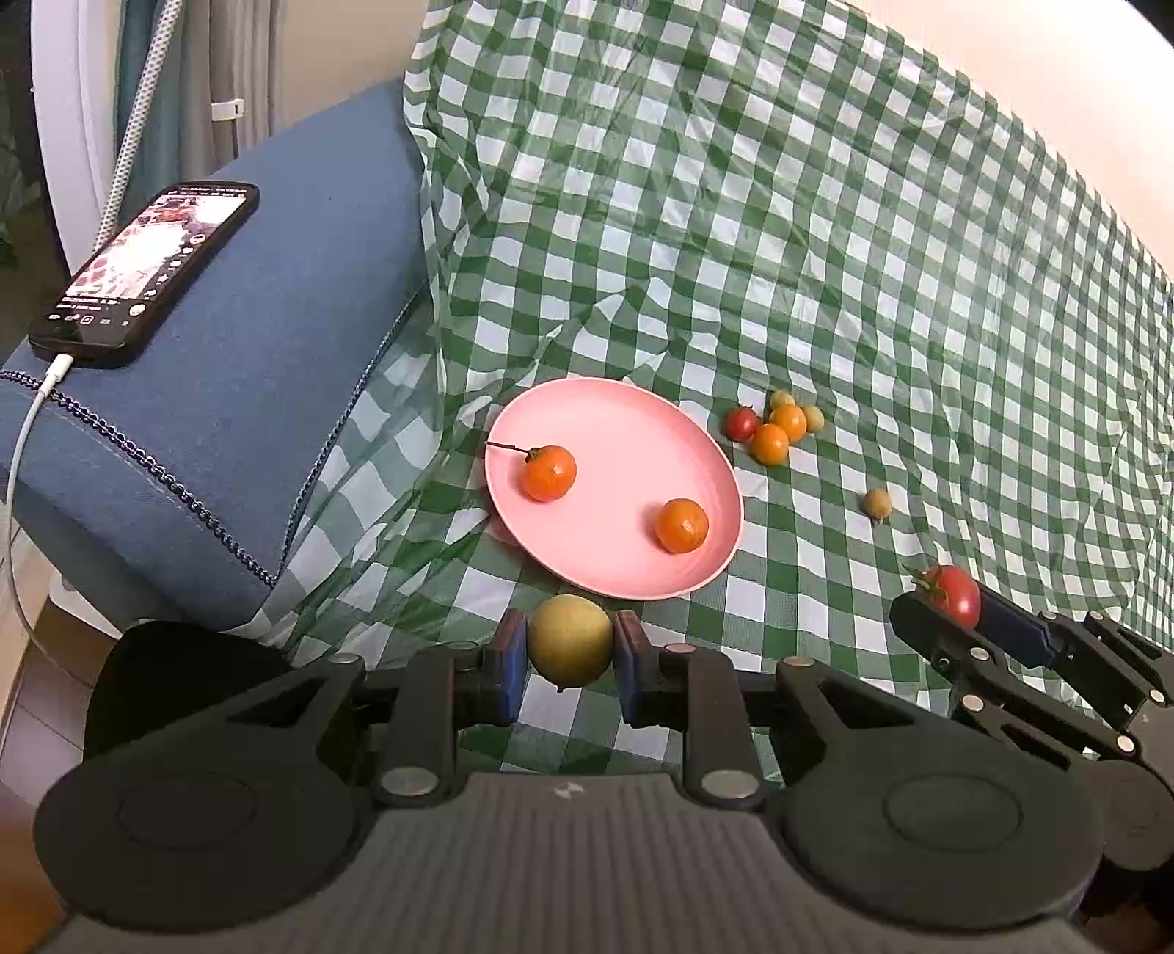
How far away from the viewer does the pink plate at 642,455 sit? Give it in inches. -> The camera is 17.2 inches from the pink plate at 642,455.
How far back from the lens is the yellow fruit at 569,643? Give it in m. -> 0.128 meters or so.
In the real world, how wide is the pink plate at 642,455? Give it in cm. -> 19.7 centimeters
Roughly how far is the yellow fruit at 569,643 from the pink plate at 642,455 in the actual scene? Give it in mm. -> About 321 millimeters apart.
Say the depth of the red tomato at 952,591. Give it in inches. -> Roughly 6.5 inches.
